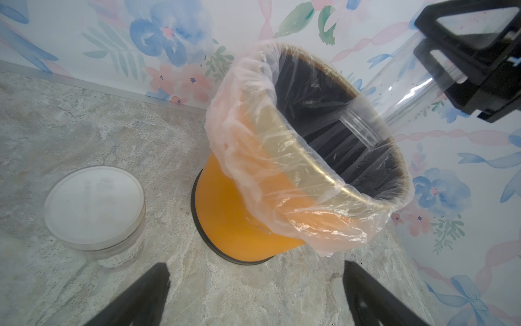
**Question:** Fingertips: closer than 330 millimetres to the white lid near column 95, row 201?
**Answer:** Yes

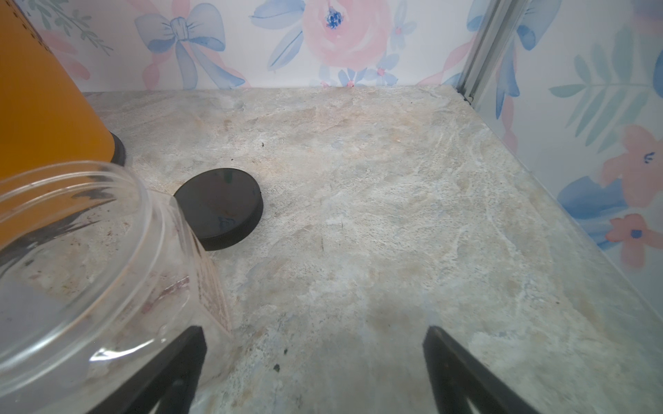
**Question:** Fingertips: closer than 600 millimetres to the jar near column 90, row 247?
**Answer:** Yes

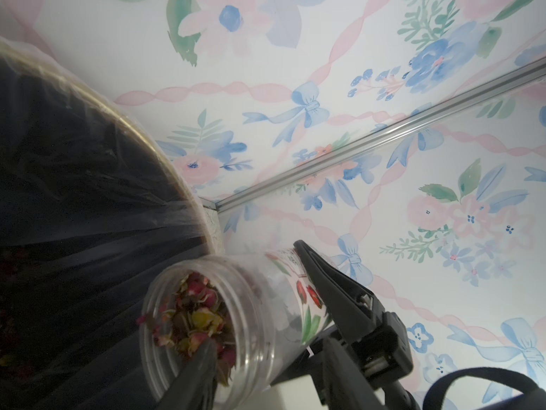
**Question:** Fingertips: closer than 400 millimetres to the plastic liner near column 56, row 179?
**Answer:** Yes

